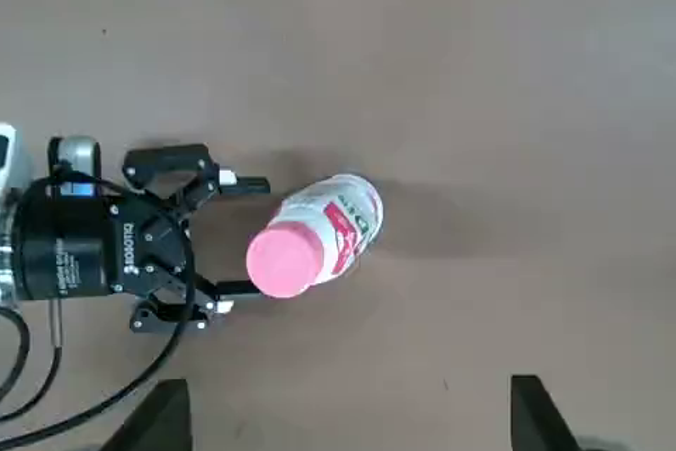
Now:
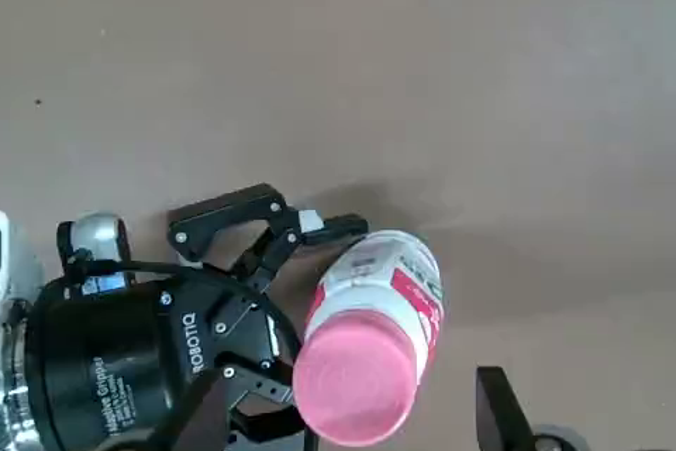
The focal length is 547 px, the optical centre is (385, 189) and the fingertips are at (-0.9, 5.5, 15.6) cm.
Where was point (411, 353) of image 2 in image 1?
[318, 256]
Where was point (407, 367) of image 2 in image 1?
[313, 263]
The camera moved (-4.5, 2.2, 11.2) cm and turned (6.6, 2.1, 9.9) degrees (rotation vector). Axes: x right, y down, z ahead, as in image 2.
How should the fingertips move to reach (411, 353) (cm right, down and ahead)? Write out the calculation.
Same point in image 1: (318, 256)
Lens distortion: small
Without the rotation = (318, 256) rotated by (-6.6, -2.1, -9.9) degrees = (314, 334)
Parallax in x = 314 - 411 = -97 px
Pixels from centre = 314 - 385 = -71 px
Depth = (focal length · move right - pixels from centre · move ahead) / parallax = (547 · (-4.5) - (-71) · 11.2) / (-97) = (-2461.5 - (-795.2)) / (-97) = -1666.3 / (-97) = 17.2 cm
Right of the camera = (x - centre x) · depth / focal length = (411 - 385) · 17.2 / 547 = 0.8 cm
Down from the camera = (y - centre y) · depth / focal length = (353 - 189) · 17.2 / 547 = 5.2 cm
Offset = (right, down, depth) - fingertips = (0.8, 5.2, 17.2) - (-0.9, 5.5, 15.6) = (1.7, -0.3, 1.6) cm
Would closing now pinch that exact spot? no
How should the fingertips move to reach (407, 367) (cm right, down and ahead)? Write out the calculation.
Same point in image 1: (313, 263)
Lens distortion: small
Without the rotation = (313, 263) rotated by (-6.6, -2.1, -9.9) degrees = (310, 342)
Parallax in x = 310 - 407 = -97 px
Pixels from centre = 310 - 385 = -75 px
Depth = (focal length · move right - pixels from centre · move ahead) / parallax = (547 · (-4.5) - (-75) · 11.2) / (-97) = (-2461.5 - (-840)) / (-97) = -1621.5 / (-97) = 16.7 cm
Right of the camera = (x - centre x) · depth / focal length = (407 - 385) · 16.7 / 547 = 0.7 cm
Down from the camera = (y - centre y) · depth / focal length = (367 - 189) · 16.7 / 547 = 5.4 cm
Offset = (right, down, depth) - fingertips = (0.7, 5.4, 16.7) - (-0.9, 5.5, 15.6) = (1.6, -0.1, 1.1) cm
Would closing now pinch that exact spot? maybe
